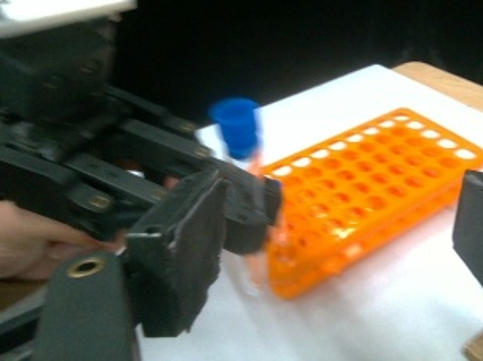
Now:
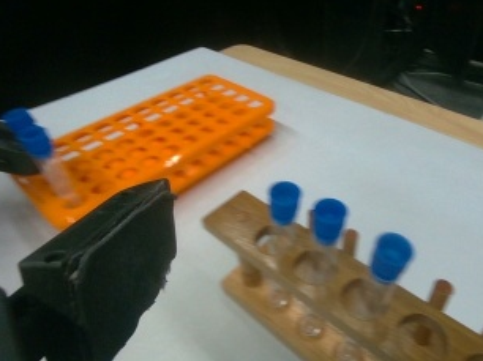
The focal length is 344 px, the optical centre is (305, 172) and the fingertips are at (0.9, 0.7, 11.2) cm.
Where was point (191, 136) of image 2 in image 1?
[396, 188]
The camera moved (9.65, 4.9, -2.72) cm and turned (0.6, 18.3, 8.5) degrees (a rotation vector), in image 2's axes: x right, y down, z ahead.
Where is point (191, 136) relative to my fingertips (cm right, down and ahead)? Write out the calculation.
In image 1: (396, 188)
Lens distortion: small
Without the rotation = (396, 188) rotated by (-0.6, -18.3, -8.5) degrees = (286, 186)
Disparity in x = 286 - 191 = 95 px
Pixels from centre = 286 - 305 = -19 px
Depth = (focal length * move right - pixels from centre * move ahead) / disparity = (344 * 9.65 - (-19) * (-2.72)) / 95 = (3319.6 - 51.68) / 95 = 3267.92 / 95 = 34.4 cm
Right of the camera = (x - centre x) * depth / focal length = (191 - 305) * 34.4 / 344 = -11.4 cm
Down from the camera = (y - centre y) * depth / focal length = (136 - 172) * 34.4 / 344 = -3.6 cm
Offset = (right, down, depth) - fingertips = (-11.4, -3.6, 34.4) - (0.9, 0.7, 11.2) = (-12.3, -4.3, 23.2) cm
Is that point where the fingertips would close? no
